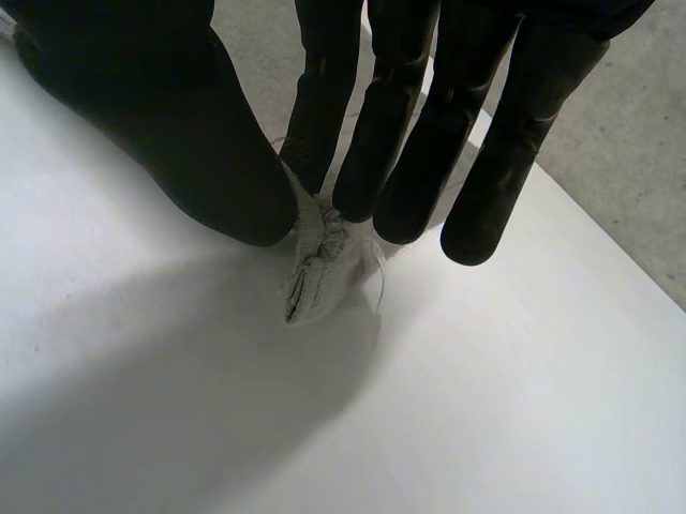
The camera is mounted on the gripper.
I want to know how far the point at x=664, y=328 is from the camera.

45.3 centimetres, roughly.

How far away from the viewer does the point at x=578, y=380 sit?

28.4 centimetres from the camera.

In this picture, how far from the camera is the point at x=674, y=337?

The point at x=674, y=337 sits about 45.4 centimetres away.

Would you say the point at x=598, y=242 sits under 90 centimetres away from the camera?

yes

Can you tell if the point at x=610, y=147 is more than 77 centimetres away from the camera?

no

